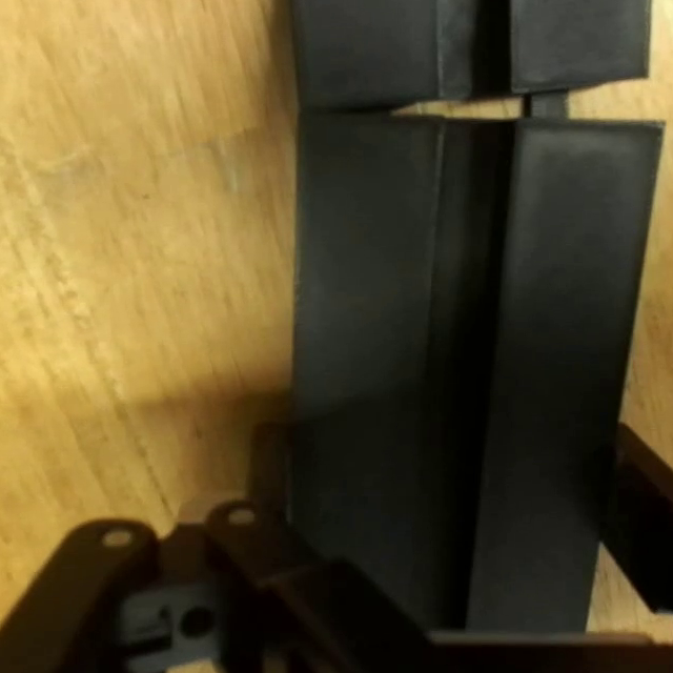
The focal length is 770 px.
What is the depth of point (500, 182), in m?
0.136
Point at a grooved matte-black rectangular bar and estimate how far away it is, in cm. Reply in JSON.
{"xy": [584, 165], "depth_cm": 13.1}
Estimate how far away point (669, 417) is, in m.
0.176
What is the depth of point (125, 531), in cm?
11.4
